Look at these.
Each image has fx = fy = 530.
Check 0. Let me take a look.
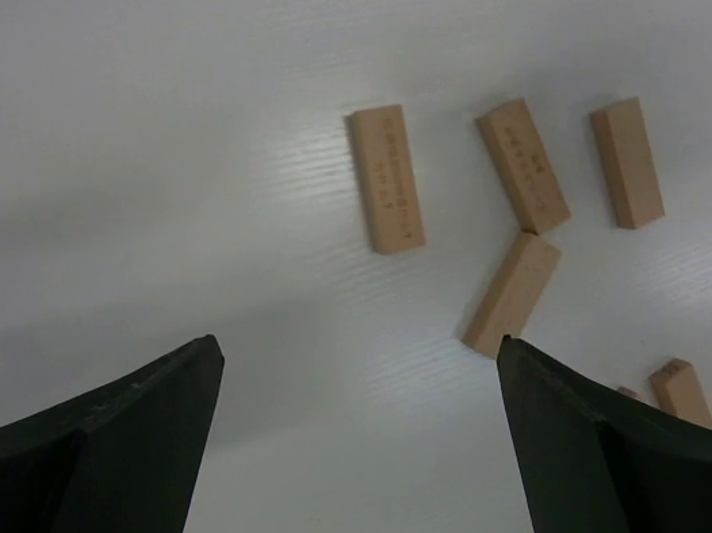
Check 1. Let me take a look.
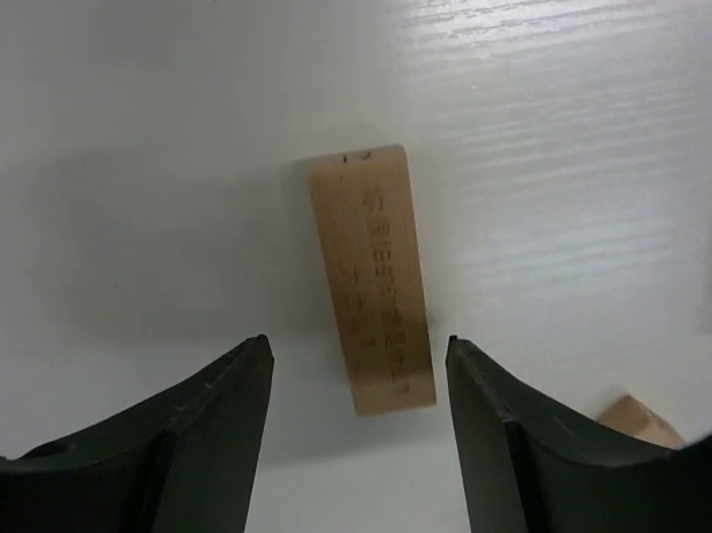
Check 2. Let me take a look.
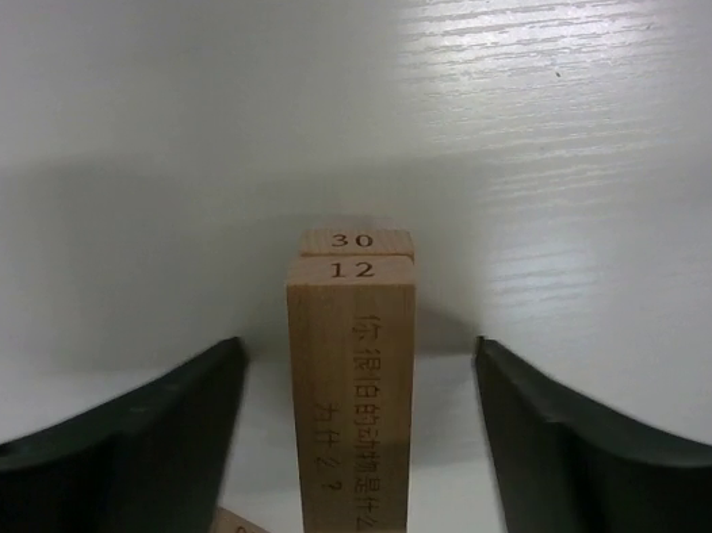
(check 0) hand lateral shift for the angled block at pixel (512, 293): 8cm right
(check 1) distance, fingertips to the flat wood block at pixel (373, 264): 3cm
